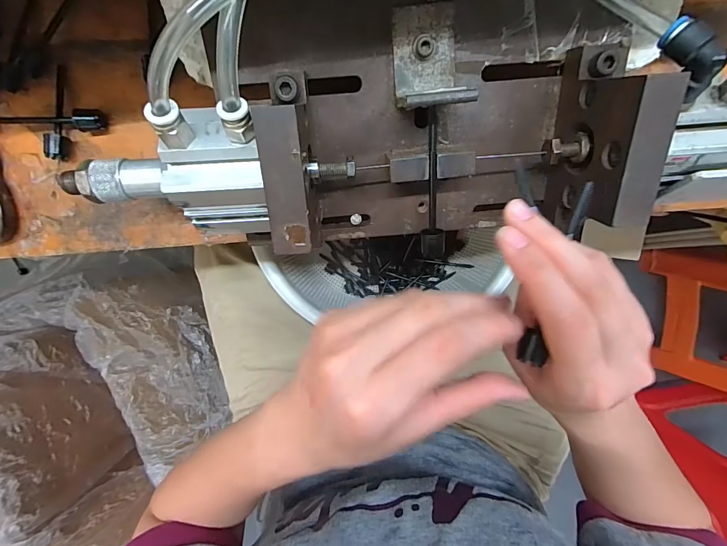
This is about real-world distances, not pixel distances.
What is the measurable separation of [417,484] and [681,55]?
0.976 ft

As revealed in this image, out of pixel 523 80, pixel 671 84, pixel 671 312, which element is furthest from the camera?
pixel 671 312

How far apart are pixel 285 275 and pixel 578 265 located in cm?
37.3

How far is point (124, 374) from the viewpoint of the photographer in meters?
0.571

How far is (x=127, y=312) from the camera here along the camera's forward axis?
21.23 inches

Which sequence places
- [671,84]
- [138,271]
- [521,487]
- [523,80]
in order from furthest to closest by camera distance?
[138,271] → [521,487] → [523,80] → [671,84]

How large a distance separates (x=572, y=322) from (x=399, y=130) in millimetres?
151

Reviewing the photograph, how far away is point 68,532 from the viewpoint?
63.4 centimetres

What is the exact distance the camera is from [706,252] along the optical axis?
2.726 feet

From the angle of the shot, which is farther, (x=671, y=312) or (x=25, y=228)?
(x=671, y=312)

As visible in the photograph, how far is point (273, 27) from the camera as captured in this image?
202mm

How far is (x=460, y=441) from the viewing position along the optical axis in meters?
0.354

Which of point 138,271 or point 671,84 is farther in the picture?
point 138,271

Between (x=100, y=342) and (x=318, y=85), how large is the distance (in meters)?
0.523

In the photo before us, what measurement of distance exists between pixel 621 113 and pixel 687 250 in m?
0.965

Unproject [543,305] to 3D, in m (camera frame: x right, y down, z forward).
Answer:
(0.076, 0.014, 0.151)

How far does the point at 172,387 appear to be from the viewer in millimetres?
588

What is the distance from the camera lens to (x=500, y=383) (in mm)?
179

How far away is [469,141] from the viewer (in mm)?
233

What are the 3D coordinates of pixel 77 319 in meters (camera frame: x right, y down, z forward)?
(-0.412, 0.066, 0.520)

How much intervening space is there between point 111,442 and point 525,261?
0.958 meters

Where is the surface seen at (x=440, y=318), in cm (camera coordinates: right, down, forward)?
(3.3, 1.9, 15.3)

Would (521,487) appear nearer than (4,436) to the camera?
Yes
